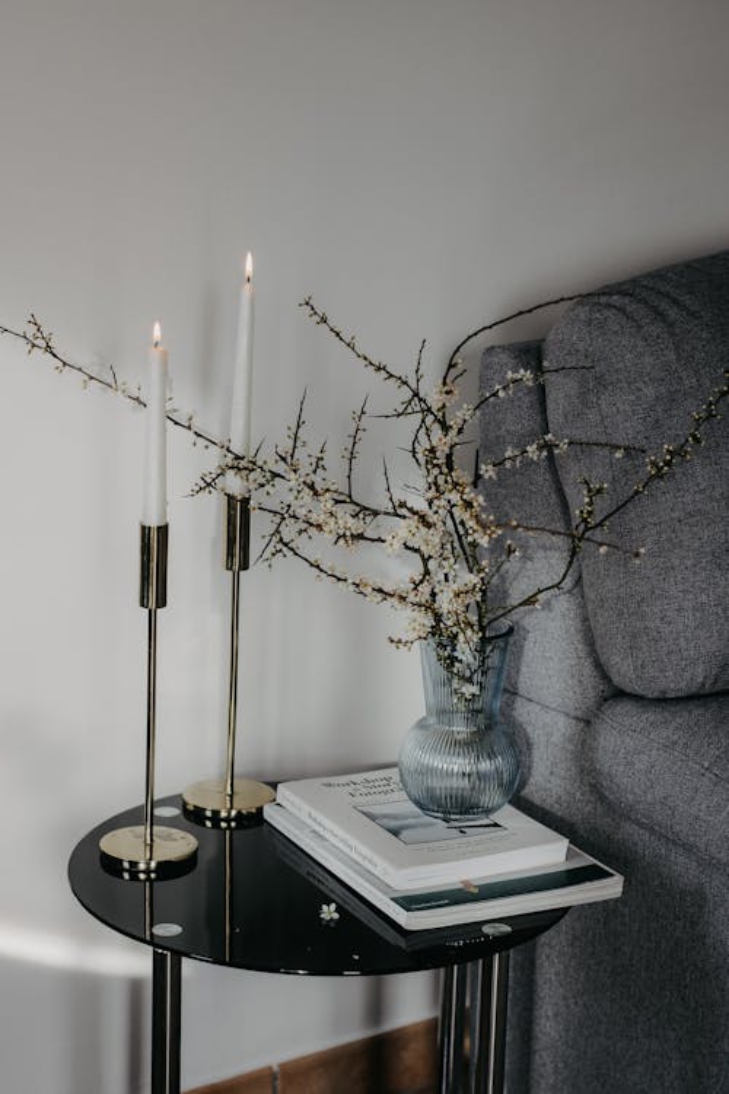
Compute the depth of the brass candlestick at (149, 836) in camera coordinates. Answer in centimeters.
157.7 cm
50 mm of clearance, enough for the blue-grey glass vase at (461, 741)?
no
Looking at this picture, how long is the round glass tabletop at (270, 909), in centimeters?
39.7 cm
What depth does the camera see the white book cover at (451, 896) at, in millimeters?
1518 mm
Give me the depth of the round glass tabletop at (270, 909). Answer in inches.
60.1 in
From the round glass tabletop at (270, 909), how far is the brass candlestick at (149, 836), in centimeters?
12.7 cm
